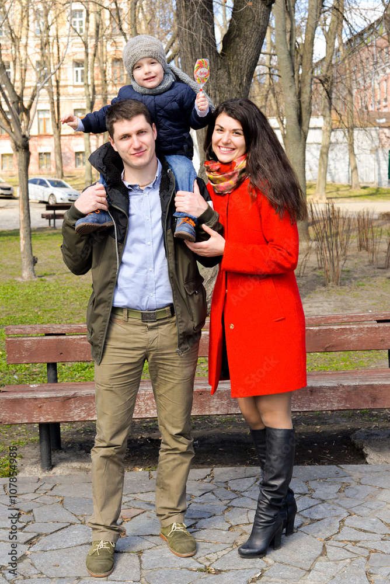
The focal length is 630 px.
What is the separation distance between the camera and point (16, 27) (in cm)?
1209

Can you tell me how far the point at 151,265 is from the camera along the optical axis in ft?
9.51

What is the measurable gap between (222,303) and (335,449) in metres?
1.99

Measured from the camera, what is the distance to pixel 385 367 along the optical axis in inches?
244

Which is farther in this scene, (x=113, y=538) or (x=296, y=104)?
(x=296, y=104)

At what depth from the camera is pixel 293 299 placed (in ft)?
9.71

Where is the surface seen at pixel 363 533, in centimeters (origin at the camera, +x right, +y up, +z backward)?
(84, -121, -317)

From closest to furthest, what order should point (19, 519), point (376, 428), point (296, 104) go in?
point (19, 519)
point (376, 428)
point (296, 104)

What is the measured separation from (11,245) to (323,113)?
54.5 ft

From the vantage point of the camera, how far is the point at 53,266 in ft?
41.3

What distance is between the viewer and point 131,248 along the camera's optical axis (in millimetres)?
2895

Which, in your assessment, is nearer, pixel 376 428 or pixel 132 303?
pixel 132 303

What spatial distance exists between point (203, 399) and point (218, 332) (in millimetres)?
999

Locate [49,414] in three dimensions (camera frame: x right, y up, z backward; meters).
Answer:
(-0.87, -0.74, -3.82)

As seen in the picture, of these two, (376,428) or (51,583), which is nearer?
(51,583)

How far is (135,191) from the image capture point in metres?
2.92

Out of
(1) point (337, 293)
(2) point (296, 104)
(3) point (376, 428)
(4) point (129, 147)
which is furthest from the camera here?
(2) point (296, 104)

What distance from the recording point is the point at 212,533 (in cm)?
324

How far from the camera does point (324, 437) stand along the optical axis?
15.3ft

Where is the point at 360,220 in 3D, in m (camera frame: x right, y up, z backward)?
(3.26, 1.41, -12.50)

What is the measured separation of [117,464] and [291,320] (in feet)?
3.45

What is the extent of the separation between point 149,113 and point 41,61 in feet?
32.1

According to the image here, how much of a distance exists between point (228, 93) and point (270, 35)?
17762 millimetres
